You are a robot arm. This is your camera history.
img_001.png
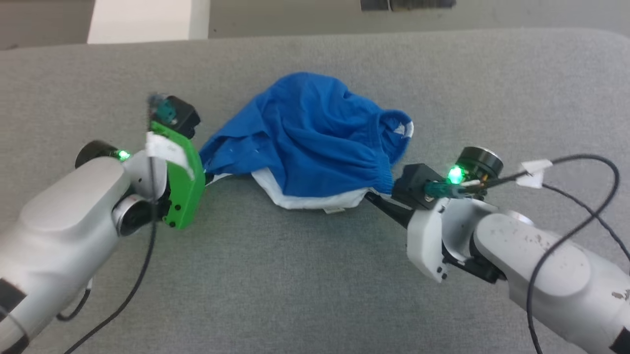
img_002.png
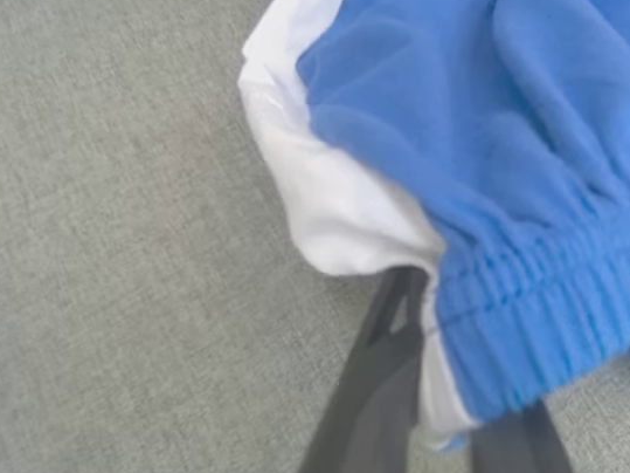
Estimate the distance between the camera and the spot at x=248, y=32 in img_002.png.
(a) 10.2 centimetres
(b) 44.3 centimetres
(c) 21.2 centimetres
c
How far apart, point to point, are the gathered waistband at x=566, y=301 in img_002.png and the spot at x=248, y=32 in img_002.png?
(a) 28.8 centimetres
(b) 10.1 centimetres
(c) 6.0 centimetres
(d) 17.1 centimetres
d
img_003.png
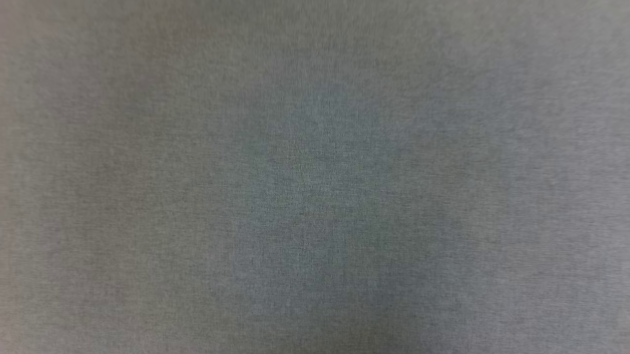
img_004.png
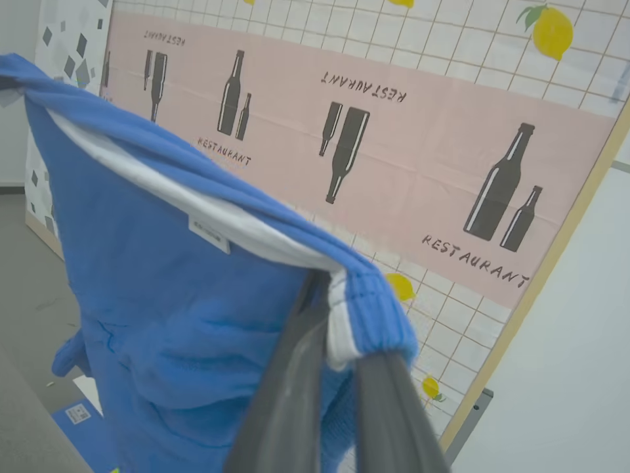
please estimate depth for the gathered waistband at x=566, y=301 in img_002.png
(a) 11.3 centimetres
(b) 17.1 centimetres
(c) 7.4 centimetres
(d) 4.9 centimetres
c
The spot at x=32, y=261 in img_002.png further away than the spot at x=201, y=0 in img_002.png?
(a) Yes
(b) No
b
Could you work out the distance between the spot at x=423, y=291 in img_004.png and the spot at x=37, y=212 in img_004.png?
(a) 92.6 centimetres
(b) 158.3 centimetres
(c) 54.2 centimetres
b
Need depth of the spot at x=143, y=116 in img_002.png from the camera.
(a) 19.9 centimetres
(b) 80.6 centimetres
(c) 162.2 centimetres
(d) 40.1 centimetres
a
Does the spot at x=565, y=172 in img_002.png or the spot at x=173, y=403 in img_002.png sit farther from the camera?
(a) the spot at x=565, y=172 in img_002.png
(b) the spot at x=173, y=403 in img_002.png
b
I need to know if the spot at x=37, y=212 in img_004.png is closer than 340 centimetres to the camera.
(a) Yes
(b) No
a
